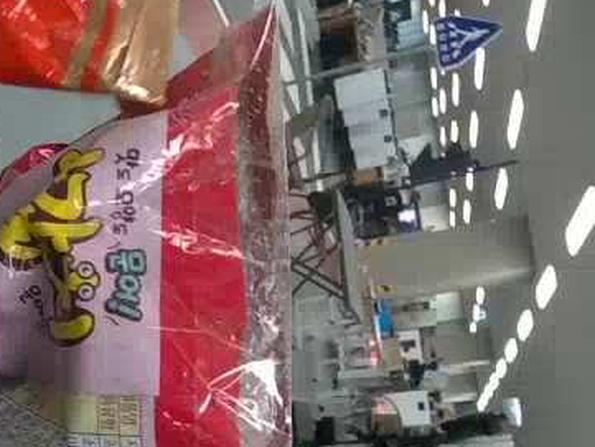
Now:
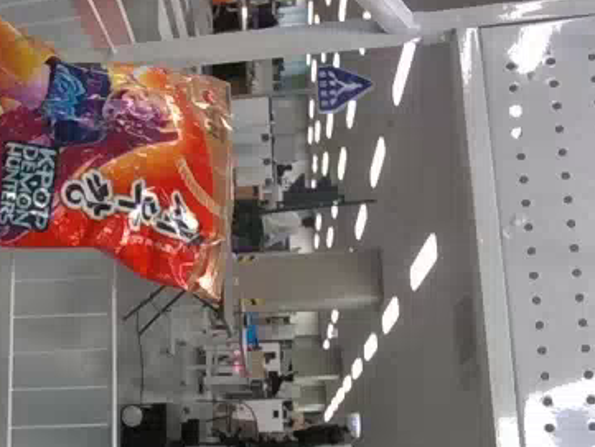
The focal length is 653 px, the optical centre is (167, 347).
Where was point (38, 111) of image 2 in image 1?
out of view
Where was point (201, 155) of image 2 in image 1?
out of view
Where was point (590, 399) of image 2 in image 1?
out of view
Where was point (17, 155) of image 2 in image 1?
out of view
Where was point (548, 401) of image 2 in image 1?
out of view
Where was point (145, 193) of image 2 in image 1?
out of view
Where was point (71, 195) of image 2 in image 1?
out of view
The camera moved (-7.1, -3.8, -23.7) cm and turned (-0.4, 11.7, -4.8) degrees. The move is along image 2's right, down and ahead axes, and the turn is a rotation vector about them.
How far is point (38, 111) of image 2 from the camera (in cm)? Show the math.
In image 1: out of view, so can't triangulate
Depth ≈ 39.2 cm
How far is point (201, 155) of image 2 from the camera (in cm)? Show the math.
In image 1: out of view, so can't triangulate
Depth ≈ 43.4 cm
